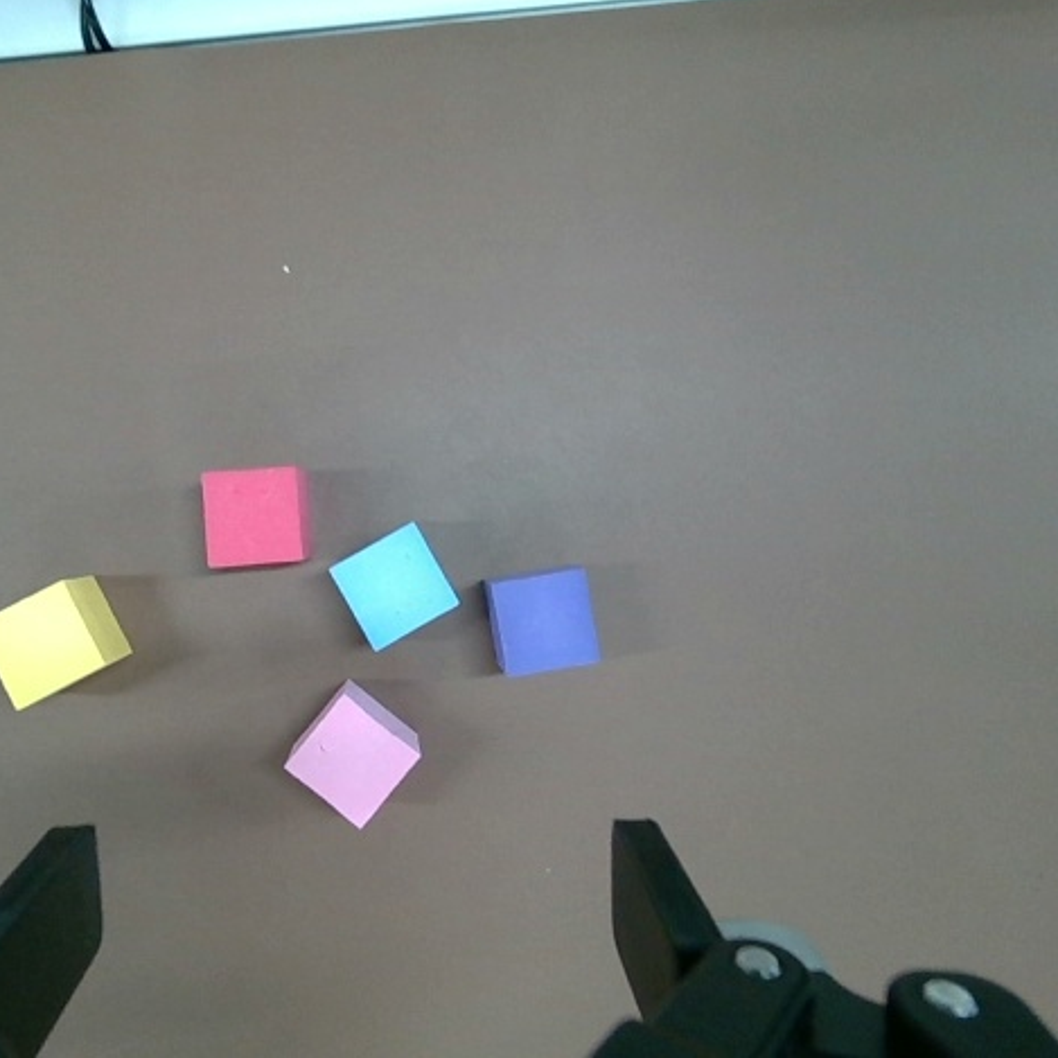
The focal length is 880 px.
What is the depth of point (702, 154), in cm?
60.7
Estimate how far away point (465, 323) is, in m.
0.603
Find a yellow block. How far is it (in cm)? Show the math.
Position in the image: (59, 635)
Edge pixels: (31, 596), (74, 682)
Span in pixels = sqrt((74 - 31)^2 + (682 - 596)^2) = 96 px
Actual span ≈ 6.0 cm
Distance from the camera = focal length * actual span / span in pixels = 880 * 6.0 / 96 = 55.0 cm
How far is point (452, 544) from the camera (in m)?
0.602
